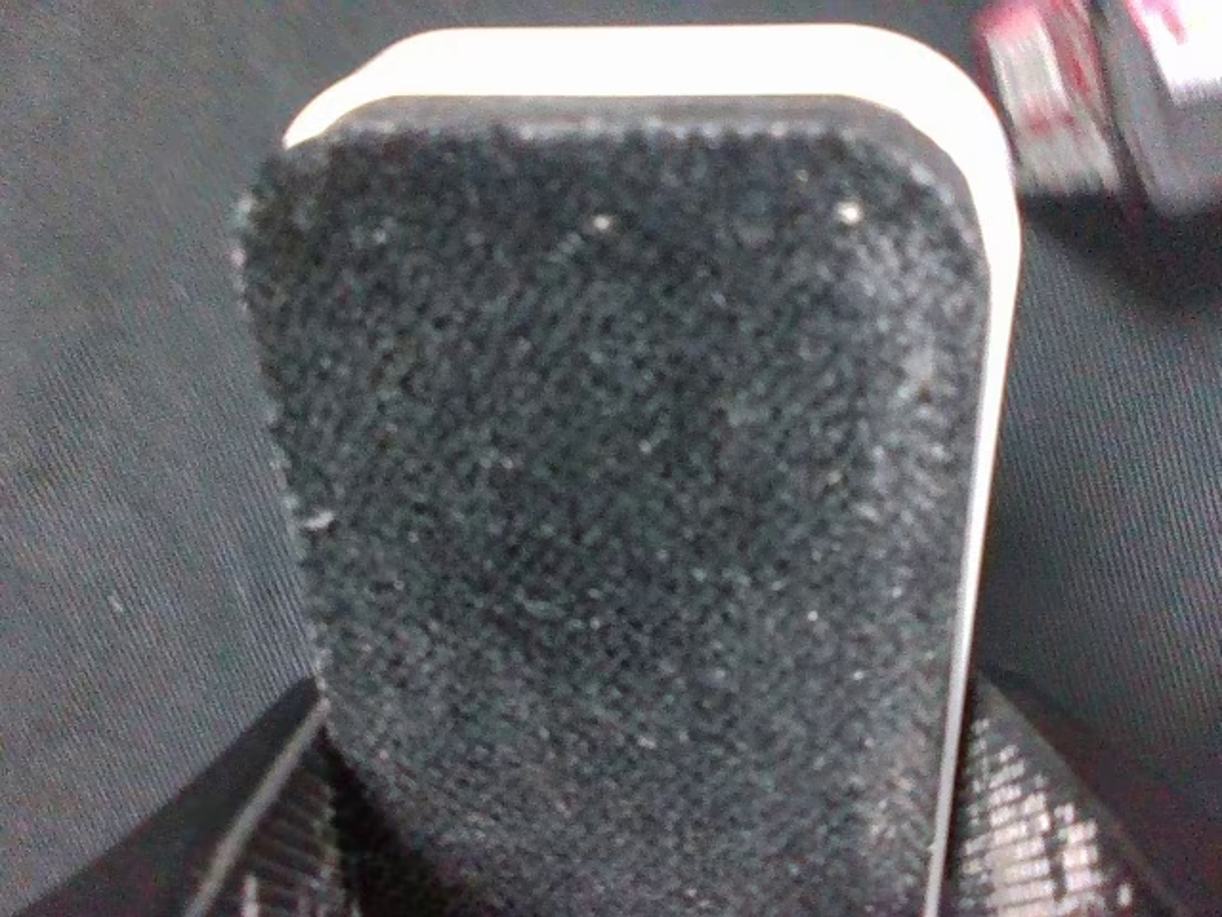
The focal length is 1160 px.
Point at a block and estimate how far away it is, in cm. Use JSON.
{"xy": [631, 518], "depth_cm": 8.4}
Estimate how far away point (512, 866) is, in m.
0.10
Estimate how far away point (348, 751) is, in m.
0.10
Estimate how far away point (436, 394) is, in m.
0.08
